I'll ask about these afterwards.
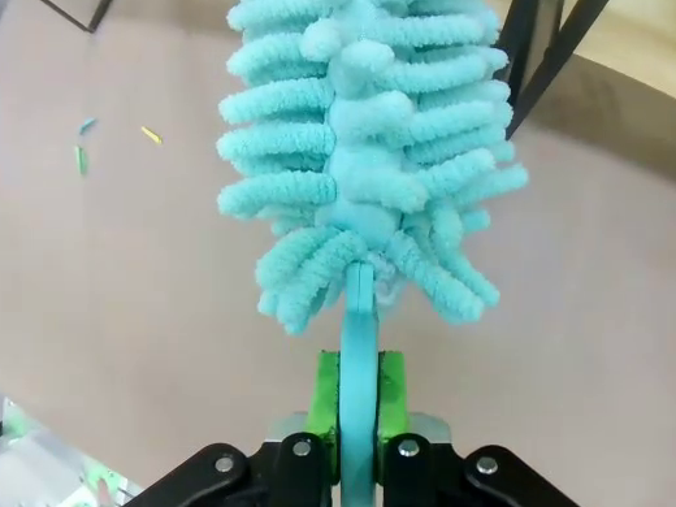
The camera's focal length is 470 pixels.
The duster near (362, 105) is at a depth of 10cm.
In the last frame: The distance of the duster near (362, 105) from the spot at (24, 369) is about 52cm.
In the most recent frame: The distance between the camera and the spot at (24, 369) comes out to 43cm.
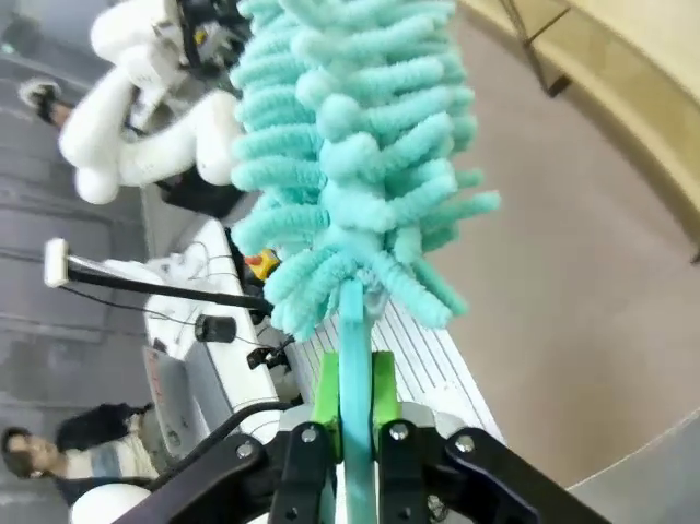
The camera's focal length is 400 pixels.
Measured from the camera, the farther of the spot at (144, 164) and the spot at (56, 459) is the spot at (56, 459).
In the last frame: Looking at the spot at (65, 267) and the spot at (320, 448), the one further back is the spot at (65, 267).
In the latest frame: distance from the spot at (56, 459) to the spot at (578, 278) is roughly 191cm
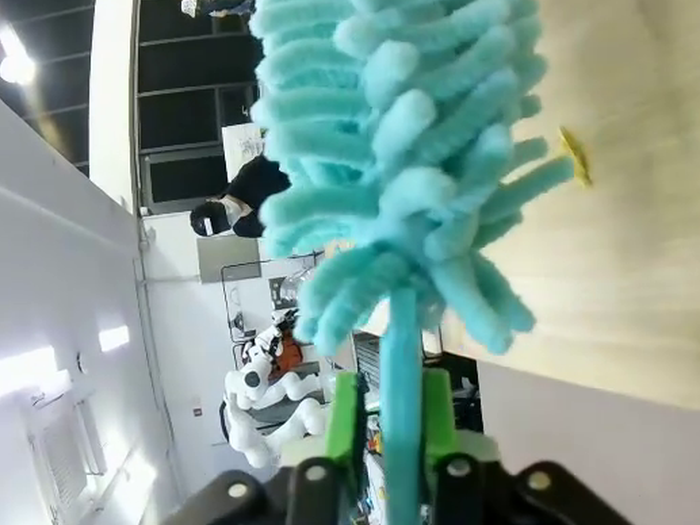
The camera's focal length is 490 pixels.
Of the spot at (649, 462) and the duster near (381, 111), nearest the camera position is the duster near (381, 111).
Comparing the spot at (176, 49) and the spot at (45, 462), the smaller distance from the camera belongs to the spot at (45, 462).
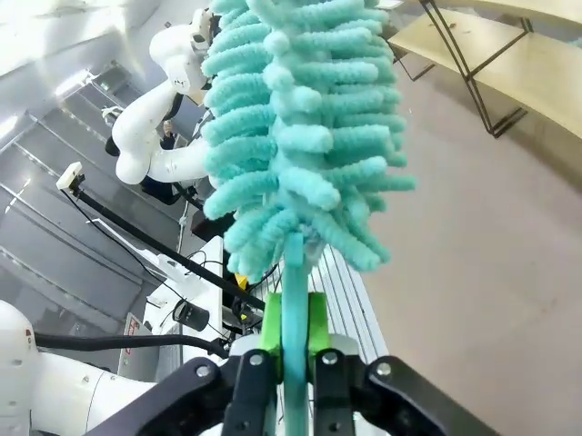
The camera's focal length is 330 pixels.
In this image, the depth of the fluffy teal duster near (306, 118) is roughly 10cm.
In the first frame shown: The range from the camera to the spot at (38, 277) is 43cm.
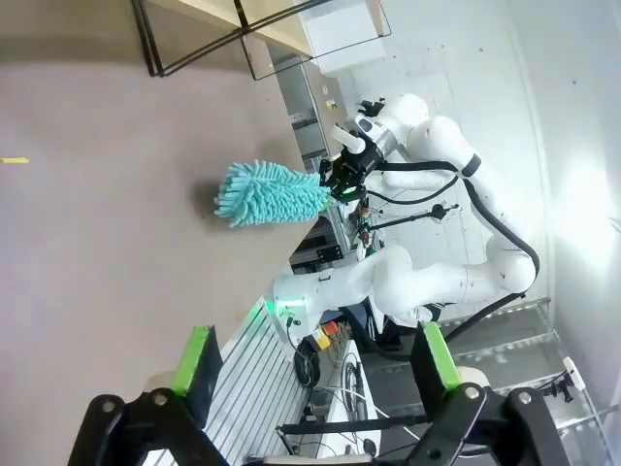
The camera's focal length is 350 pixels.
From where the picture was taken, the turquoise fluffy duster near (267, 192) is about 56cm away.
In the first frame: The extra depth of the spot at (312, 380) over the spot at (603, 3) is 21cm.
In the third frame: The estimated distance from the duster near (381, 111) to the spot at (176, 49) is 597cm.
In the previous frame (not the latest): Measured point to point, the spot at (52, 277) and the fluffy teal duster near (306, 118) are 371cm apart.
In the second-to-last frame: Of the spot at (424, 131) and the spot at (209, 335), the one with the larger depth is the spot at (209, 335).
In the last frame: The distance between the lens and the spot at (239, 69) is 74cm.
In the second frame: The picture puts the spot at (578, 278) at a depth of 57cm.
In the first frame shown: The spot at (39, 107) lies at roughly 44cm from the camera.
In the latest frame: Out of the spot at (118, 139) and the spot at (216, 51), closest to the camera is the spot at (118, 139).
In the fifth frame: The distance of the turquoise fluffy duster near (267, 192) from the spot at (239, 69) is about 37cm.
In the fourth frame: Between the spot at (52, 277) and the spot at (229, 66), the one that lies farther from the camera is the spot at (52, 277).
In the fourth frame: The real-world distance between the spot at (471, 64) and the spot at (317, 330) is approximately 65cm.
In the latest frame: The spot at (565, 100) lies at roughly 232cm from the camera.
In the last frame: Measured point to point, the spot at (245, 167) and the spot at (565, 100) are 311cm apart.
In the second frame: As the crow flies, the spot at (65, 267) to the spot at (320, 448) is 55cm.
